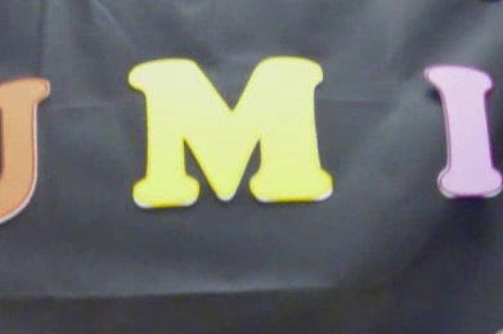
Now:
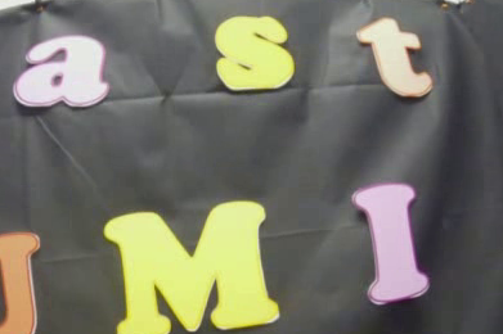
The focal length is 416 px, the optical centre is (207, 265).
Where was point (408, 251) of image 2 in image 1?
[483, 142]
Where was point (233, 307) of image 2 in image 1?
[277, 175]
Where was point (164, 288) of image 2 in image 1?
[195, 144]
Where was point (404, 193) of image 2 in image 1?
[481, 80]
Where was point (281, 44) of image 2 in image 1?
out of view
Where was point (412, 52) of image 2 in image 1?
out of view
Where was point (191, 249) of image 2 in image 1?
[231, 103]
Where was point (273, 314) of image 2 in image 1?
[325, 189]
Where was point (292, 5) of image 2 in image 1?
out of view
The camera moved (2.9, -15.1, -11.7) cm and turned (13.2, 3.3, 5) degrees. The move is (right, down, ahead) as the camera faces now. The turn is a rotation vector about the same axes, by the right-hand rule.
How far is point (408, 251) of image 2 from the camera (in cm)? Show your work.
Same point in image 1: (483, 142)
Lens distortion: too large to triangulate
Depth ≈ 91.5 cm
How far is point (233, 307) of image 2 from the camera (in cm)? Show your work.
Same point in image 1: (277, 175)
Lens distortion: too large to triangulate
Depth ≈ 89.4 cm
